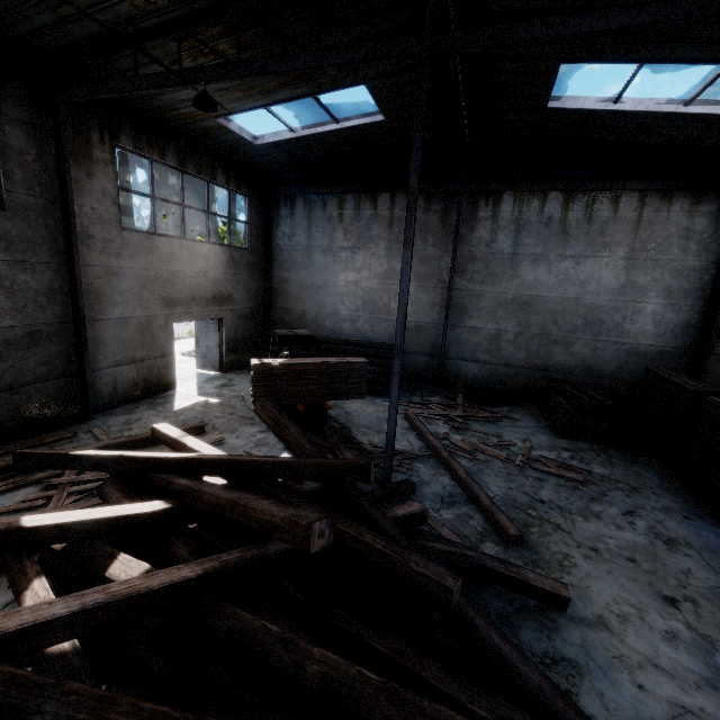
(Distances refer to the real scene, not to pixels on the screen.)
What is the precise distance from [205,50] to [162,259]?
5.57 meters

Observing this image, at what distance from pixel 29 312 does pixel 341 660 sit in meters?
9.28

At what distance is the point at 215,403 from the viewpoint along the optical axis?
10.9 meters

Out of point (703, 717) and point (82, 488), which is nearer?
point (703, 717)

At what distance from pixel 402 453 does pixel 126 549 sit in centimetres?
566

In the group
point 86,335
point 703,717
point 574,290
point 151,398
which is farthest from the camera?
point 574,290

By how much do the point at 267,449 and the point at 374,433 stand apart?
9.21ft

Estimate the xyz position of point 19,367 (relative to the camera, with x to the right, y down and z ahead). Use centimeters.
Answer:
(-737, 16, 779)

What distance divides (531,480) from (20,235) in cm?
1193

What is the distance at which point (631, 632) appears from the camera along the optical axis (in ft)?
14.3

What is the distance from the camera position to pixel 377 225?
1399cm

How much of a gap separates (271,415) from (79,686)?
3.32m

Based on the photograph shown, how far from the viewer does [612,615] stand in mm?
4574

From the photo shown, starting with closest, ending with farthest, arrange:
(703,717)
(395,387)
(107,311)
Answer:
1. (703,717)
2. (395,387)
3. (107,311)

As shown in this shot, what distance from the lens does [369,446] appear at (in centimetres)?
859

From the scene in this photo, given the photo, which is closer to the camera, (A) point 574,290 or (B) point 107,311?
(B) point 107,311

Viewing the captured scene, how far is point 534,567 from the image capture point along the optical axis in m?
5.29

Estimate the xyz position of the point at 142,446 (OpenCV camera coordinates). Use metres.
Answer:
(-4.83, 1.91, 7.99)

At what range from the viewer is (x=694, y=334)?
11.4m

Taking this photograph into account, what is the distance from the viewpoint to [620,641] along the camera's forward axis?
4238 mm

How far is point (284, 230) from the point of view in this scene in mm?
15305

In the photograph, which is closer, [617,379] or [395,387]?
[395,387]

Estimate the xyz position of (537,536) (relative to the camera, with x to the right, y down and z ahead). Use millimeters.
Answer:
(2942, 2923, 5977)
